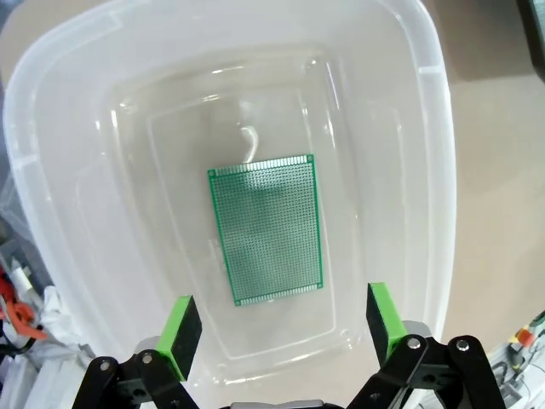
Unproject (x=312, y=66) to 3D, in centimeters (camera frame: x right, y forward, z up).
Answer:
(2.9, 21.3, 10.6)

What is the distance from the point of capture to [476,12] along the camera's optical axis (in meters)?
0.219

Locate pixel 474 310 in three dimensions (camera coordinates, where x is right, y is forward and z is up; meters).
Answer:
(0.275, 0.341, -0.138)

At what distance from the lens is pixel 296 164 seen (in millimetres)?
234

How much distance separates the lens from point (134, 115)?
200 millimetres

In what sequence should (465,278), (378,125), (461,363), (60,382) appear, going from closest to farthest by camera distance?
(461,363), (378,125), (465,278), (60,382)

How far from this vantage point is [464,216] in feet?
0.939

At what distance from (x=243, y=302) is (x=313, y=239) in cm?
8.3

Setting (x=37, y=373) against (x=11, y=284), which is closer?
(x=11, y=284)

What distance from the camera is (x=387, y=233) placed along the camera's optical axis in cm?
22.6

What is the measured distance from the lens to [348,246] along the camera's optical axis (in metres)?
0.266

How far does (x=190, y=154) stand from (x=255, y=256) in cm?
9.7

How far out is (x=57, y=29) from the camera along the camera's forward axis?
9.0 cm

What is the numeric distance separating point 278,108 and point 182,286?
164mm

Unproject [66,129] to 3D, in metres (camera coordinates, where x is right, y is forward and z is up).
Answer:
(-0.118, 0.146, 0.046)

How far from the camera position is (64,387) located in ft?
4.012

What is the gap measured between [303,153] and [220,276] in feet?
0.398

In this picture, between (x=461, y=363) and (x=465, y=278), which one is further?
(x=465, y=278)

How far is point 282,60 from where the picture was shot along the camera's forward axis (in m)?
0.208

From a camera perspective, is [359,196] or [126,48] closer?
[126,48]

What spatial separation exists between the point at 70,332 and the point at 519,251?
1761mm

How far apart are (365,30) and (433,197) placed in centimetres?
10.7

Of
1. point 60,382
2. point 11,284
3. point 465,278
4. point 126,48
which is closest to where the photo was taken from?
point 126,48
